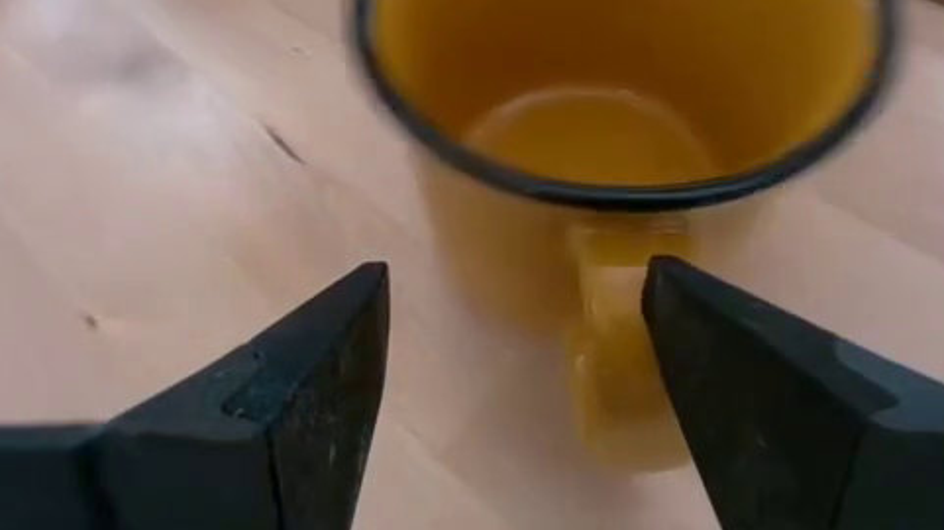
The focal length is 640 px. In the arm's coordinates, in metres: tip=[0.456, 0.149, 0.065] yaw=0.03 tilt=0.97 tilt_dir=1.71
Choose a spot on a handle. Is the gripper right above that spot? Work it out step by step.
Handle: pixel (623, 317)
Spot straight below the gripper: (553, 413)
Offset right in the picture ≈ 0.016 m
Offset up in the picture ≈ -0.003 m
Picture right, in the arm's axes = (cos(yaw), sin(yaw)) = (cos(0.03), sin(0.03)) = (1.000, 0.030)
Picture up, in the arm's axes = (-sin(yaw), cos(yaw)) = (-0.030, 1.000)
Move = offset right × picture right + offset up × picture up = 0.016 × (1.000, 0.030) + (-0.003) × (-0.030, 1.000) = (0.016, -0.003) m
Target = tip + move = (0.456, 0.149) + (0.016, -0.003) = (0.472, 0.146) m
Distance to move = √(0.016² + (-0.003)²) = 0.016 m
Lined up (within 0.02 m)? 0.016 < 0.02, so yes
